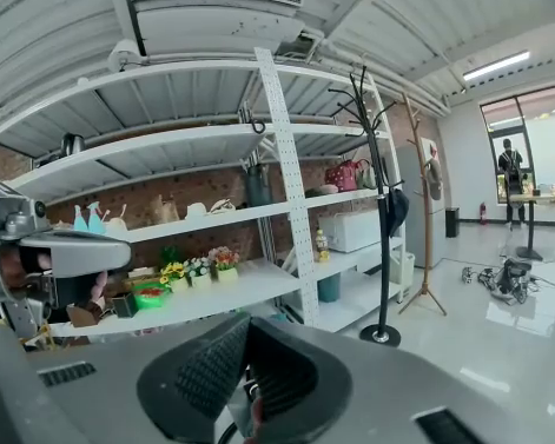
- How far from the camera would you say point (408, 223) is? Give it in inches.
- 76.1 inches
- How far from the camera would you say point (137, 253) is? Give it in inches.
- 44.7 inches
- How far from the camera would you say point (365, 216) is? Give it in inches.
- 48.9 inches
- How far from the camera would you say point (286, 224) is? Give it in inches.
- 64.2 inches
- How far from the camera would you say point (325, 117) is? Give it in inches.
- 67.2 inches
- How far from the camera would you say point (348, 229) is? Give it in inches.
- 46.3 inches
